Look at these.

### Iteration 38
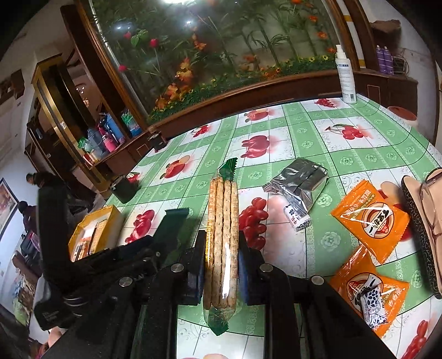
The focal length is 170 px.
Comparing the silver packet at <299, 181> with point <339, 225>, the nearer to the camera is point <339, 225>.
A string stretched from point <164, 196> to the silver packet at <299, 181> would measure 26.4 cm.

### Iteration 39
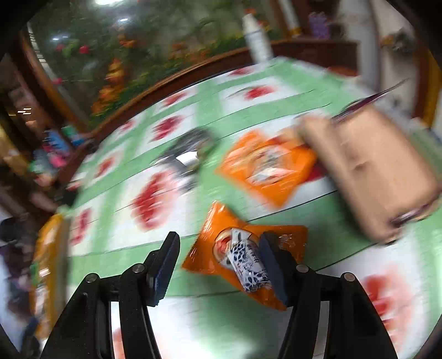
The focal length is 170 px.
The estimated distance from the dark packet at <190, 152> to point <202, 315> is 17.8 cm.
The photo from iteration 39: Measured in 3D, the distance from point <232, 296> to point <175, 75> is 124.8 cm.

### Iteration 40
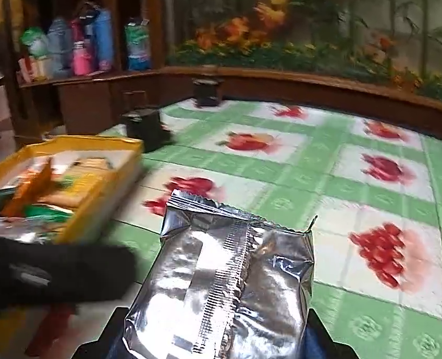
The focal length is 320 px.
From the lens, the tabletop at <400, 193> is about 35.6 cm away.
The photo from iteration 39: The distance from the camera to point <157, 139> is 32.9 cm.
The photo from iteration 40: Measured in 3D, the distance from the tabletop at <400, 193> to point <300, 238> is 30.5 cm.
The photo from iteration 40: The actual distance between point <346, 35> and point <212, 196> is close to 119.4 cm.
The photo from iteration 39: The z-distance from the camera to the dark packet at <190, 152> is 20.4 cm.
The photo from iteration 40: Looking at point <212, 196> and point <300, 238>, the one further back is point <212, 196>.
